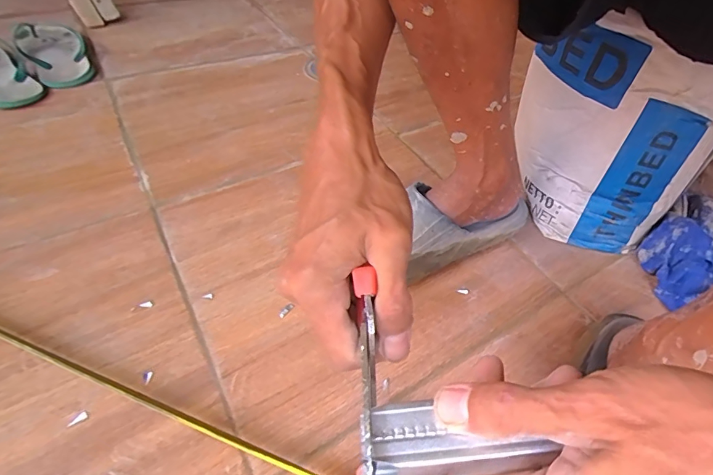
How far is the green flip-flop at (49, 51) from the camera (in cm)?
80.9
